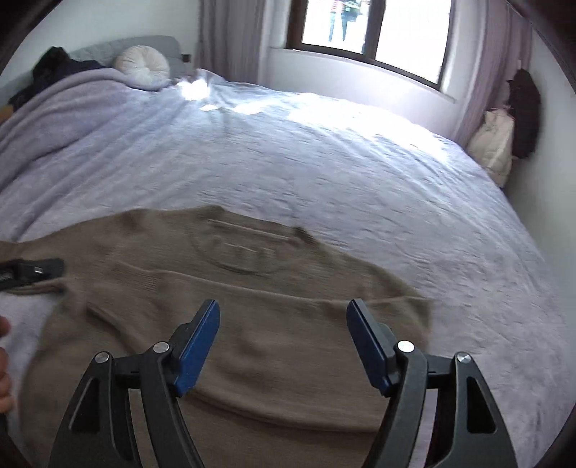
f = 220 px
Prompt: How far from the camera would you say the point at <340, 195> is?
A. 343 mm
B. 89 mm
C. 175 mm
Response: A

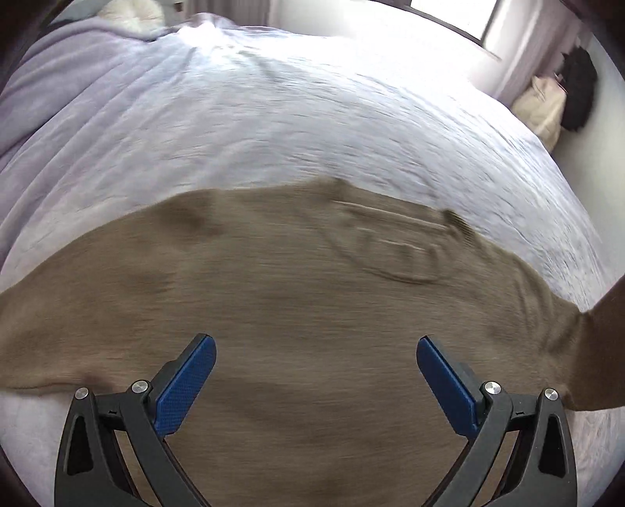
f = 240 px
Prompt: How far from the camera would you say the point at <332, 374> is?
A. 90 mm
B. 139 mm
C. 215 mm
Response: B

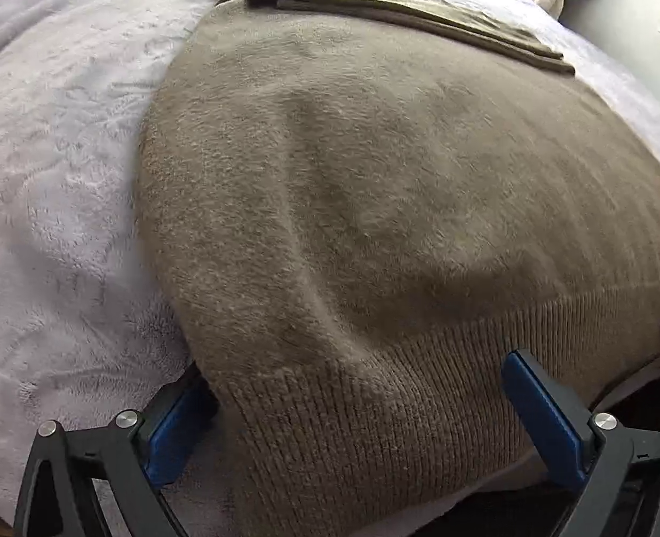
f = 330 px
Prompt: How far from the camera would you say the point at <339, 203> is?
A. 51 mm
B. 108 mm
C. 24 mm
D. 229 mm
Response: B

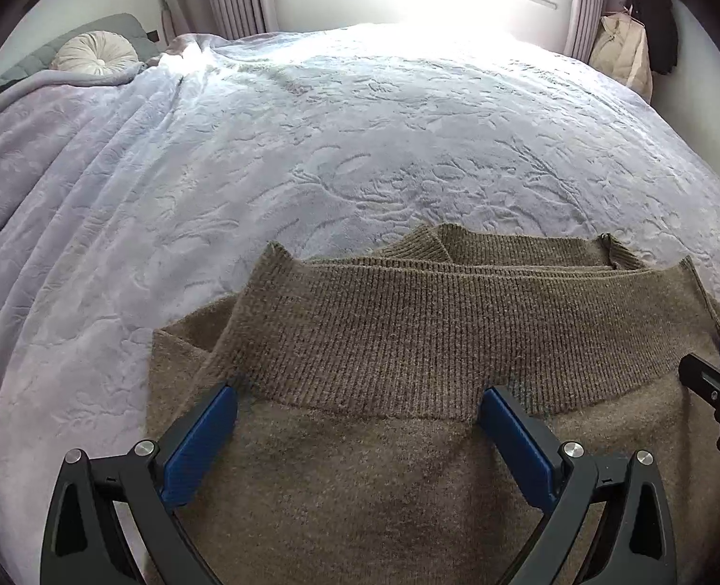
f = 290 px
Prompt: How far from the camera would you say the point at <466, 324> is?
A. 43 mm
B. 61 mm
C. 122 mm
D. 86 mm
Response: C

